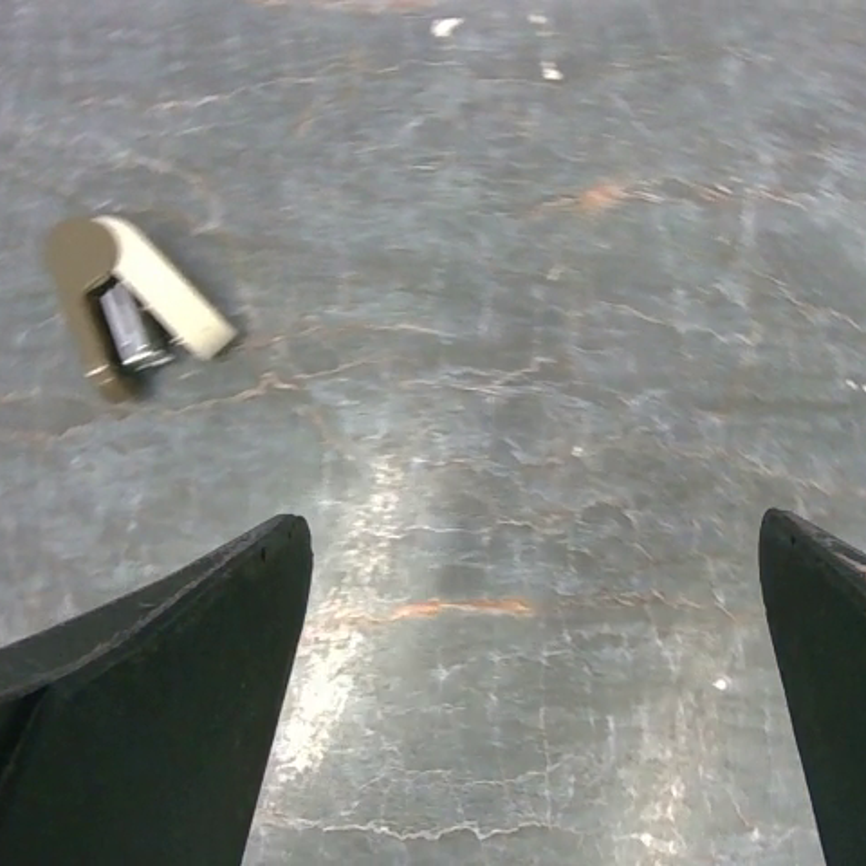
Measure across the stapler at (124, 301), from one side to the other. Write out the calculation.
Physical size ≈ 4.3 cm
Edges: (79, 345), (167, 261)
Size in the image = √((167 − 79)² + (345 − 261)²) = 122 px
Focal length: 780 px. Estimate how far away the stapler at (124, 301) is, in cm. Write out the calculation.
Depth = focal length × physical size / size in the image = 780 × 4.3 / 122 = 27.5 cm
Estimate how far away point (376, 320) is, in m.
0.31
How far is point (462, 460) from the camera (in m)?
0.30
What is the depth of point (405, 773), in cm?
29.3
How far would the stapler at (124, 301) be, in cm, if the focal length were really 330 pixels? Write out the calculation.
Depth = focal length × physical size / size in the image = 330 × 4.3 / 122 = 11.6 cm
